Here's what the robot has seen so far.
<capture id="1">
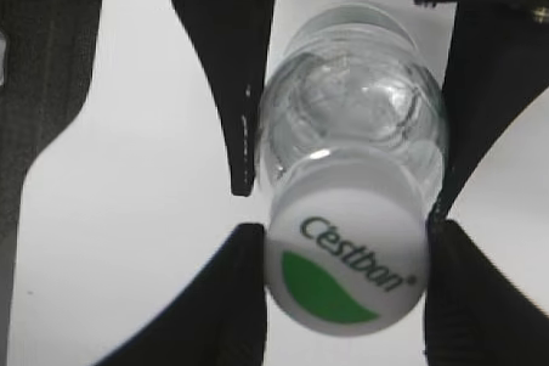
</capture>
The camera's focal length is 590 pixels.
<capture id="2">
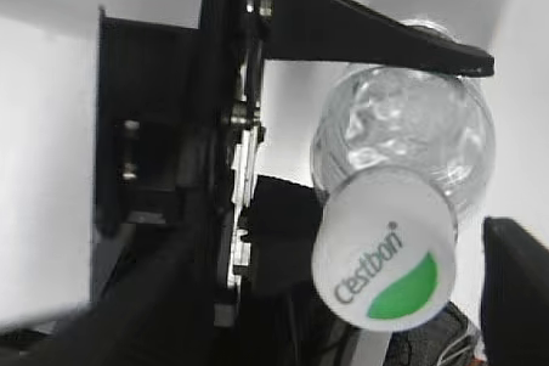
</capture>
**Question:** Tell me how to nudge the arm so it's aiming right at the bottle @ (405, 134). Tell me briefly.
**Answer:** 2 centimetres right and 0 centimetres up.

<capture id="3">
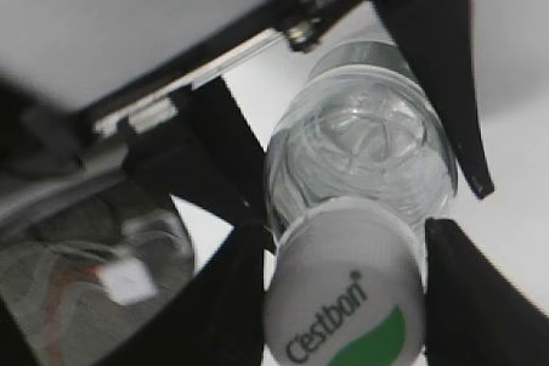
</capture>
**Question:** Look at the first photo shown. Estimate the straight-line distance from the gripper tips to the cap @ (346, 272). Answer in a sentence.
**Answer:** The gap is 2 centimetres.

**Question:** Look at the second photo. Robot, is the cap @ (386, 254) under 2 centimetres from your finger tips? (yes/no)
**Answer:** yes

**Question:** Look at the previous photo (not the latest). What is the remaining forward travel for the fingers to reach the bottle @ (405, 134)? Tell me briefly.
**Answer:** Looks like 6 centimetres.

